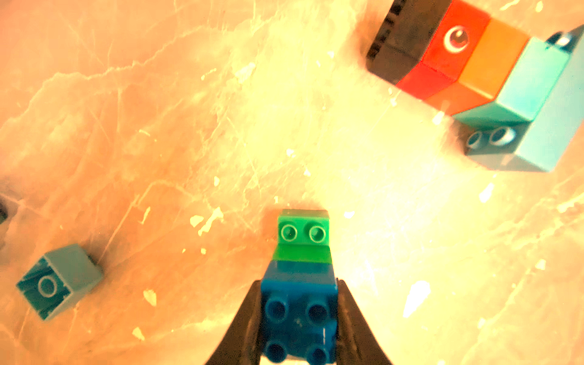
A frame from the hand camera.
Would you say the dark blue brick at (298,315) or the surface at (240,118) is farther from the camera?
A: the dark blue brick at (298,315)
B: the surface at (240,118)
B: the surface at (240,118)
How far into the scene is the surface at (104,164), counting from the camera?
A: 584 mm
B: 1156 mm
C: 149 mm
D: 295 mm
C: 149 mm
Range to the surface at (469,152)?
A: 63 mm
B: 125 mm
B: 125 mm
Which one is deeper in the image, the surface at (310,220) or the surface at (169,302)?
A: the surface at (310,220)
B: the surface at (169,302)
B: the surface at (169,302)
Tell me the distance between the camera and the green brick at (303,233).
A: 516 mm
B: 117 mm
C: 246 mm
B: 117 mm
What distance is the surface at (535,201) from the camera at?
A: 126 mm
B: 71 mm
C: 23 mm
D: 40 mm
A: 126 mm
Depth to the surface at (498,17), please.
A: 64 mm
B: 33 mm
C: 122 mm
C: 122 mm
